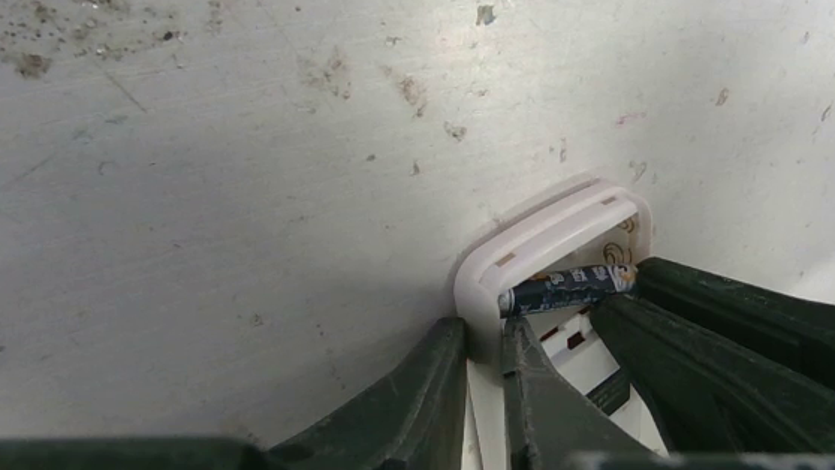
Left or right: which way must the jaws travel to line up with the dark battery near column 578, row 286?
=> Confirmed: right.
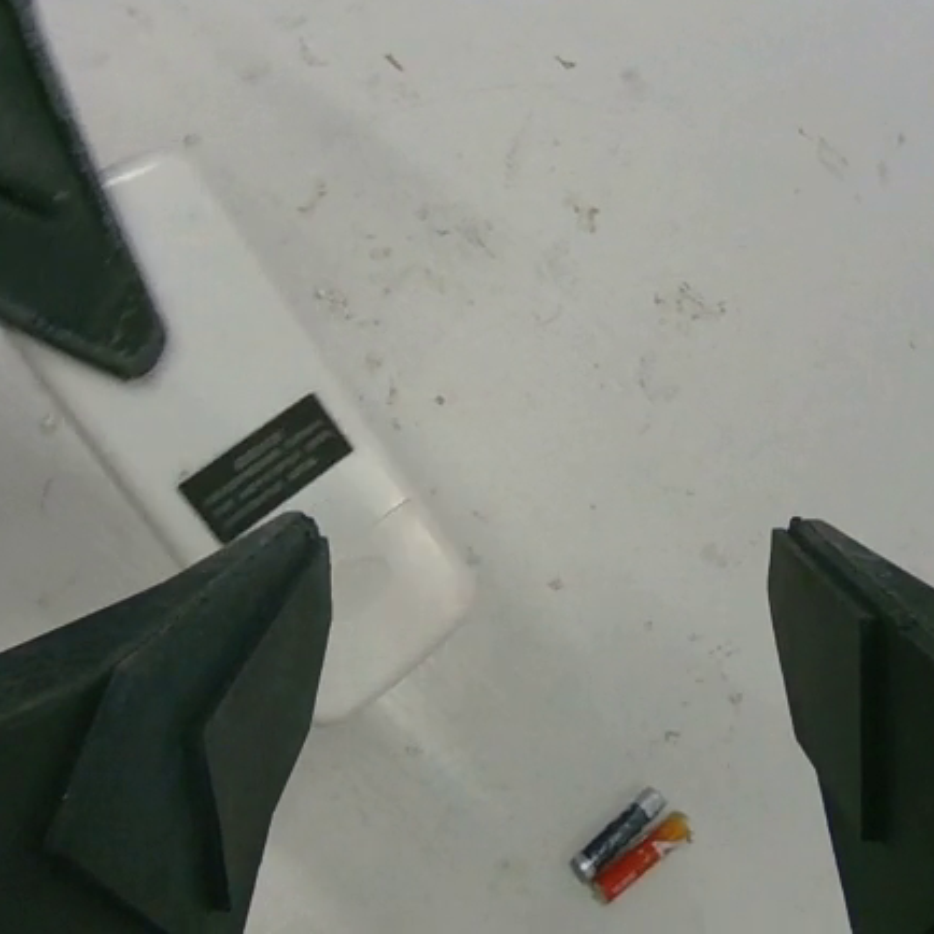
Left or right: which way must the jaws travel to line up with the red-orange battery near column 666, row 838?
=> Confirmed: right.
